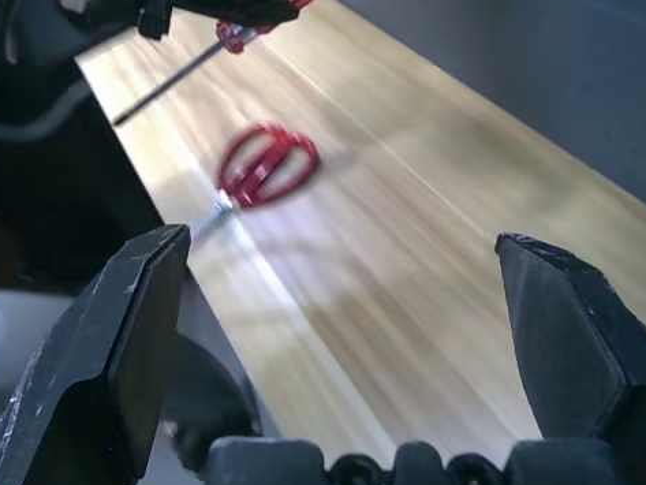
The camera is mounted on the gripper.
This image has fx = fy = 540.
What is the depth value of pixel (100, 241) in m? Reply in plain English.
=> Looks like 1.078 m.
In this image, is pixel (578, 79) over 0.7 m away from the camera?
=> No
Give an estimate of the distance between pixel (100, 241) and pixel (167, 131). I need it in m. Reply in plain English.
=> Roughly 0.632 m in a straight line.
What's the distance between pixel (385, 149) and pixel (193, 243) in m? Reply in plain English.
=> Just about 0.180 m.
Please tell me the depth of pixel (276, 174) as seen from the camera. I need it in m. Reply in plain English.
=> About 0.467 m.
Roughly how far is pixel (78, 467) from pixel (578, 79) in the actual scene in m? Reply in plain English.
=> 0.389 m or so.
